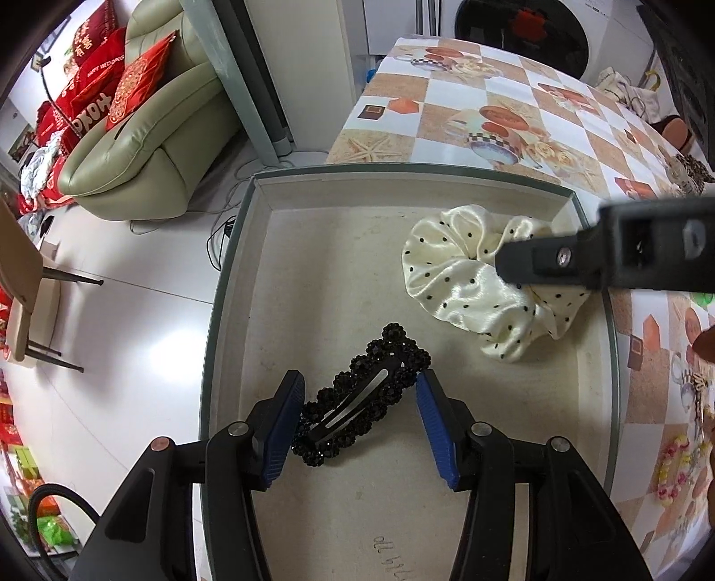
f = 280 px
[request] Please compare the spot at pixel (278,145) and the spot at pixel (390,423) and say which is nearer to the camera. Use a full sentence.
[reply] Measured from the camera, the closer of the spot at pixel (278,145) and the spot at pixel (390,423) is the spot at pixel (390,423).
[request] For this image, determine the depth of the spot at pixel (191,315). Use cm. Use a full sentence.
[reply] Looking through the camera, the spot at pixel (191,315) is about 79.3 cm away.
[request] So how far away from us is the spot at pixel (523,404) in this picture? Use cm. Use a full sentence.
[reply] Measured from the camera, the spot at pixel (523,404) is 12.5 cm away.
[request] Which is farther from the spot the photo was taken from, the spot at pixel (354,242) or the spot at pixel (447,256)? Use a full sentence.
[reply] Between the spot at pixel (354,242) and the spot at pixel (447,256), the greater distance from the camera belongs to the spot at pixel (354,242).
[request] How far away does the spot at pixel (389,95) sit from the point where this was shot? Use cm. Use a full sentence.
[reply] From where the picture was taken, the spot at pixel (389,95) is about 21.8 cm away.
